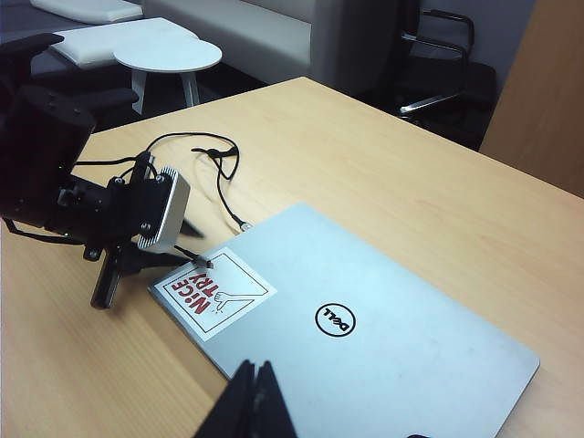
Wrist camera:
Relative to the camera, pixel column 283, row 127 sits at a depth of 77.5cm.
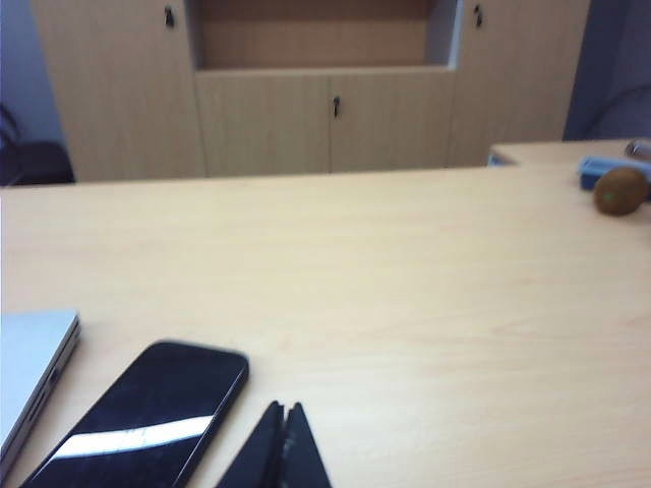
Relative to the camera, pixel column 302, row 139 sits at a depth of 189.8cm.
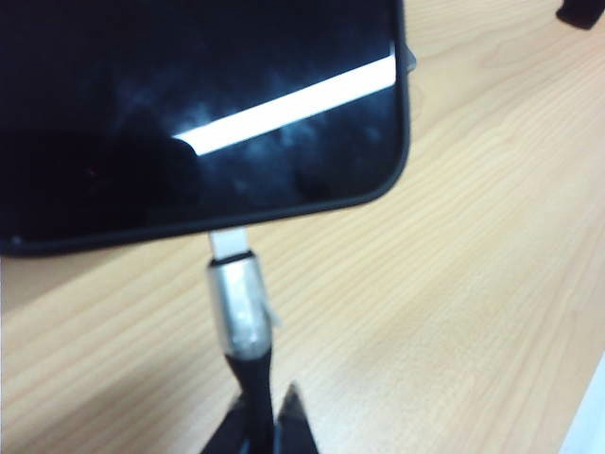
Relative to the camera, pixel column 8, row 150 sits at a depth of 5.6cm.
